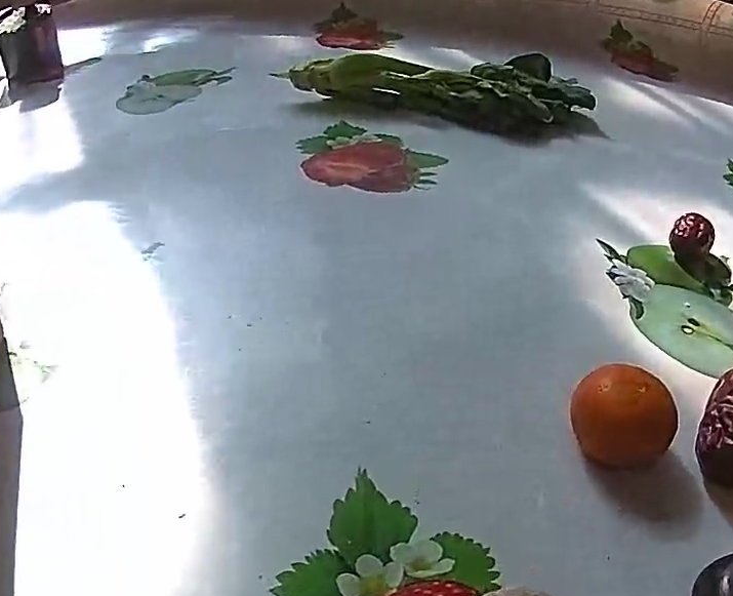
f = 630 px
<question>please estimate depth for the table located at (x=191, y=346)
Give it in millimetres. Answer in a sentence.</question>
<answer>It's 212 mm away.</answer>
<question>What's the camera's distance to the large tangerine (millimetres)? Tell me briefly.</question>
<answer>About 164 mm.</answer>
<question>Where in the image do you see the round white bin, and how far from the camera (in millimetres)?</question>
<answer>This photo doesn't show any round white bin.</answer>
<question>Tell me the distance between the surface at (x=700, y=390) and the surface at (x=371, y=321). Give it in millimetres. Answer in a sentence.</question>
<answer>That's roughly 121 mm.</answer>
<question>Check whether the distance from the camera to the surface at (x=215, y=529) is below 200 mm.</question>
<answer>yes</answer>
